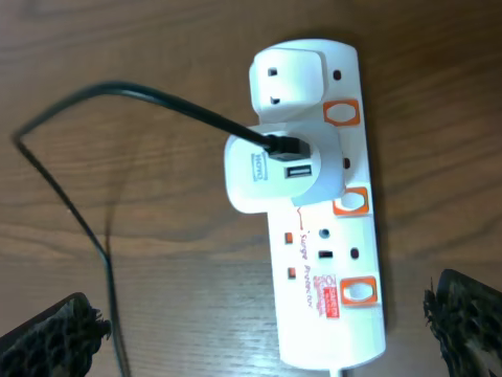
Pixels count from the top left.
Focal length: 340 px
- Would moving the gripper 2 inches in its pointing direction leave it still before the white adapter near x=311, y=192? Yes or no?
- yes
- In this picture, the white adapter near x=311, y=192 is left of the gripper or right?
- From what I can see, right.
